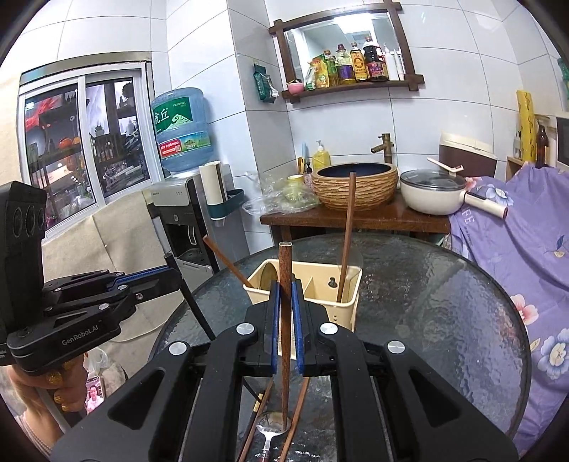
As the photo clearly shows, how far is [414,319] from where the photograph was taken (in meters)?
0.330

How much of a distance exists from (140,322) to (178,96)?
112.3 cm

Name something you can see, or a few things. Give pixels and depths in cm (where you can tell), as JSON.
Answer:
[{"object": "metal spoon", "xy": [270, 431]}, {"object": "brown chopstick", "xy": [284, 269], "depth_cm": 11.8}, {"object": "caddy", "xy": [346, 313], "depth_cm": 22.2}]

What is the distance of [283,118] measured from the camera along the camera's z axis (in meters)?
1.129

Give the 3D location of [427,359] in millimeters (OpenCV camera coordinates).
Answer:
(228, 207, 246)

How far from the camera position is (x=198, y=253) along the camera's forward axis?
993mm

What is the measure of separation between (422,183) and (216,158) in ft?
3.048

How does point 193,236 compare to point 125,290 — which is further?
point 193,236

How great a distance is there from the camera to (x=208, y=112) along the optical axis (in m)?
0.934

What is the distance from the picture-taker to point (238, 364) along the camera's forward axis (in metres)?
0.062

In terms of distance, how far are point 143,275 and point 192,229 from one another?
2.884 feet

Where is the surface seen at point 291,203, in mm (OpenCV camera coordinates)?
(34, -116, 976)

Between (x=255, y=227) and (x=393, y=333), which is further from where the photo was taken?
(x=255, y=227)

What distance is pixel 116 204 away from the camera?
31.78 inches

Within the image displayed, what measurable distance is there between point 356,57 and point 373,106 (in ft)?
0.910

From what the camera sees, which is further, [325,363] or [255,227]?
[255,227]

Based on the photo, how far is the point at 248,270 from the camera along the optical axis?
1.960 ft

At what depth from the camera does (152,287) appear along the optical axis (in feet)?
0.415
